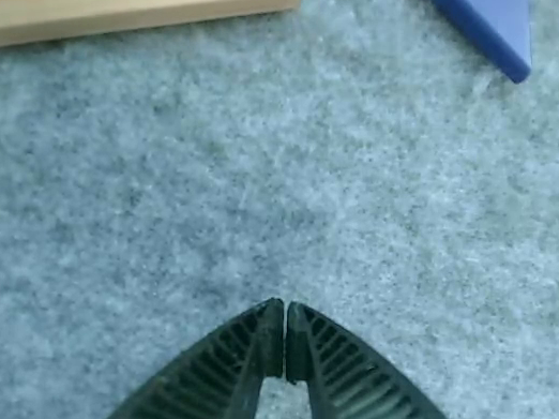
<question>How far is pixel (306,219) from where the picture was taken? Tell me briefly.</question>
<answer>About 13.5 centimeters.</answer>
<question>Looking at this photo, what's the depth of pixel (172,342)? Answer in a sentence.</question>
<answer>The camera is 12.8 centimeters from pixel (172,342).</answer>
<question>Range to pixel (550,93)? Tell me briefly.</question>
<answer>14.7 centimeters.</answer>
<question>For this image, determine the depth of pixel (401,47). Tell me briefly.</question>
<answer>Close to 14.5 centimeters.</answer>
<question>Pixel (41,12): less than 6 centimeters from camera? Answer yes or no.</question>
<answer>No.</answer>
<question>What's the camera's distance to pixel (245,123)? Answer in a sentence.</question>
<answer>The depth is 13.8 centimeters.</answer>
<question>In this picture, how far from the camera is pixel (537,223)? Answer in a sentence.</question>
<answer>The camera is 14.1 centimeters from pixel (537,223).</answer>
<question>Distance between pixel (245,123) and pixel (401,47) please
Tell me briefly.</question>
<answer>Close to 5.3 centimeters.</answer>
